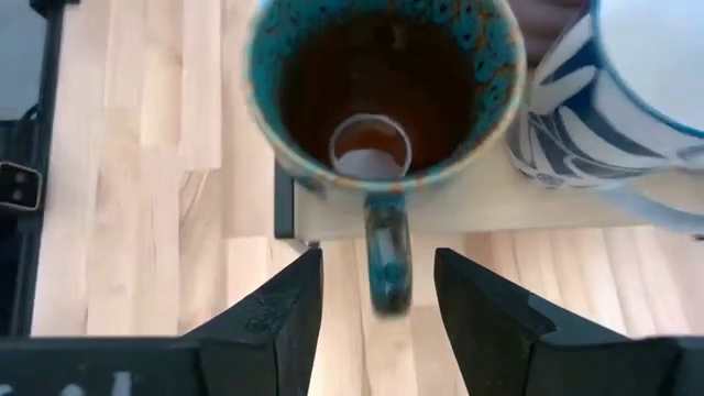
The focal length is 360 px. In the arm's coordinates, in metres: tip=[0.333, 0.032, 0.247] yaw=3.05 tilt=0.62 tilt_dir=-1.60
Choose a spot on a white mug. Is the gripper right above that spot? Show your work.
White mug: at (612, 128)
Spot straight below the gripper: (370, 285)
Offset right in the image ≈ 0.092 m
Offset up in the image ≈ 0.055 m
Image right, in the arm's axes = (cos(yaw), sin(yaw)) = (cos(3.05), sin(3.05)) = (-0.996, 0.091)
Image up, in the arm's axes = (-sin(yaw), cos(yaw)) = (-0.091, -0.996)
Move = offset right × image right + offset up × image up = 0.092 × (-0.996, 0.091) + 0.055 × (-0.091, -0.996) = (-0.097, -0.046) m
Target = tip + move = (0.333, 0.032) + (-0.097, -0.046) = (0.236, -0.014) m
Length of the move = √((-0.097)² + (-0.046)²) = 0.107 m
Lined up (within 0.02 m)? 0.107 ≥ 0.02, so no
